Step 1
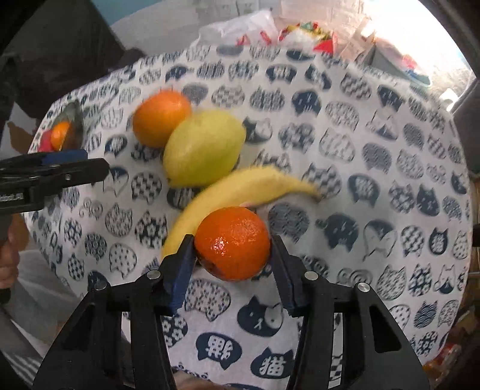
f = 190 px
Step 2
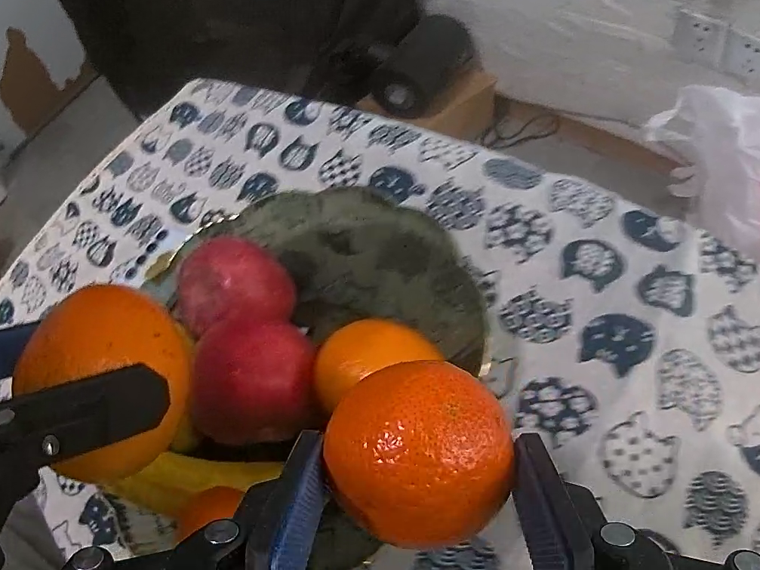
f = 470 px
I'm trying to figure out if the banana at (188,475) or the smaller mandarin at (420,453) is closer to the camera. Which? the smaller mandarin
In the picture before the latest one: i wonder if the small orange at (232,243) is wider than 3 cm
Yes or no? yes
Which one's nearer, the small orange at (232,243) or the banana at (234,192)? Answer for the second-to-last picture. the small orange
